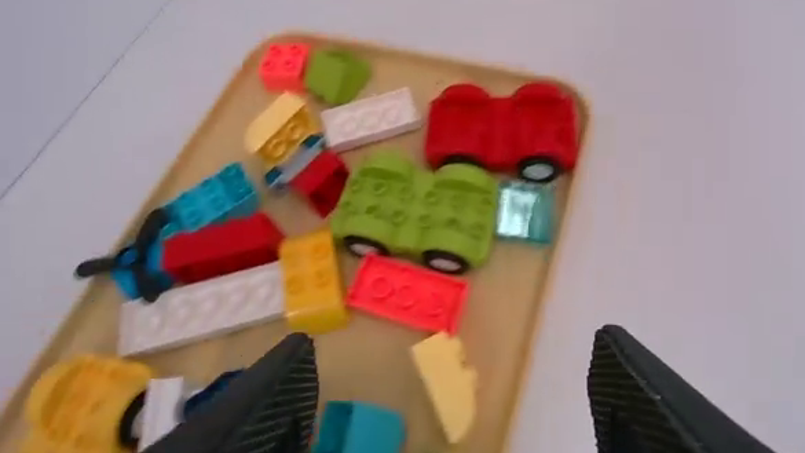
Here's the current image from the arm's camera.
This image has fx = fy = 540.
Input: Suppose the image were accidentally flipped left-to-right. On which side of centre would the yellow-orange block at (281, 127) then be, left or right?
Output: Right
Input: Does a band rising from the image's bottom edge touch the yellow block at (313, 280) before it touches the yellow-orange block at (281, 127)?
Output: Yes
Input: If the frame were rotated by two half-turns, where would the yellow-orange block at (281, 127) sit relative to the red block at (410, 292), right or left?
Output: Left
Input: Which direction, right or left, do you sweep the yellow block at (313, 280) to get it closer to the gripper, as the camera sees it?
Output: Right
